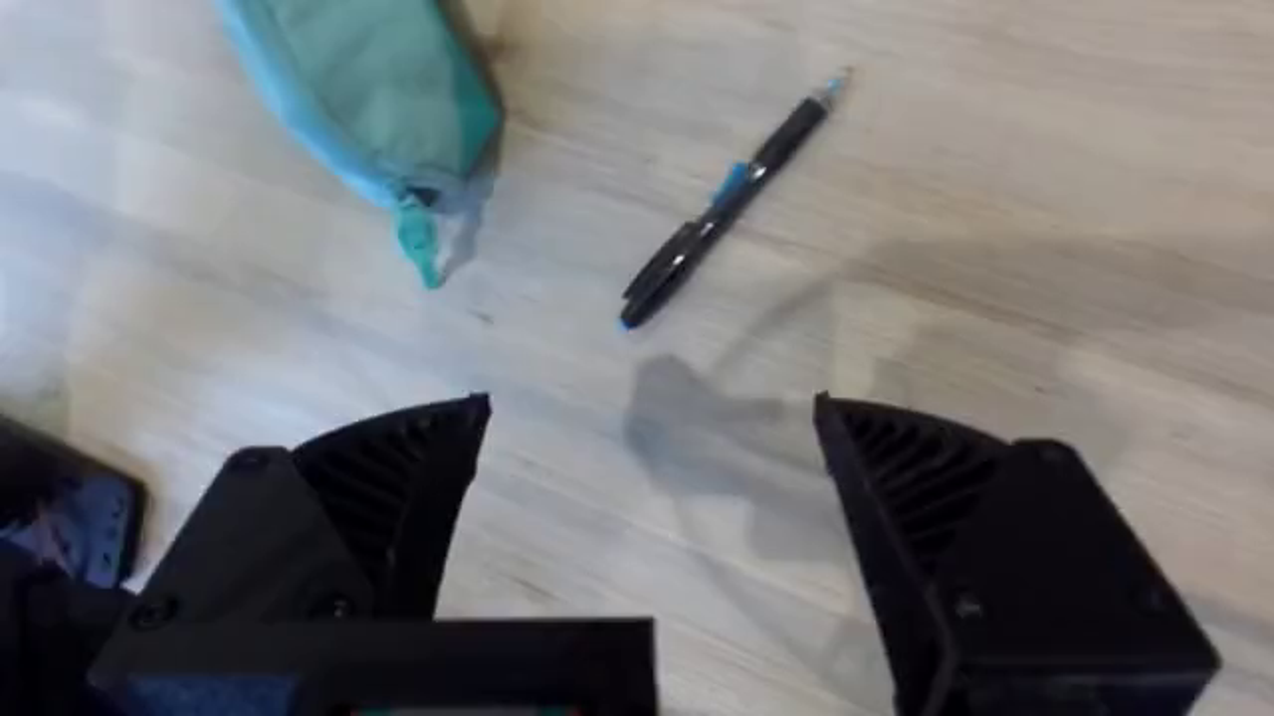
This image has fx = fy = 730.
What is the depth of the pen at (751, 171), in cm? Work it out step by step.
Physical size ~ 13.9 cm
Edges: (621, 324), (831, 80)
Size in the image = sqrt((831 - 621)**2 + (324 - 80)**2) = 322 px
Distance from the camera = focal length * physical size / size in the image = 730 * 13.9 / 322 = 31.5 cm
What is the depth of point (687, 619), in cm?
34.7
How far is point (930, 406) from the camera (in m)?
0.310
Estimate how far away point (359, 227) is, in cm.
37.6
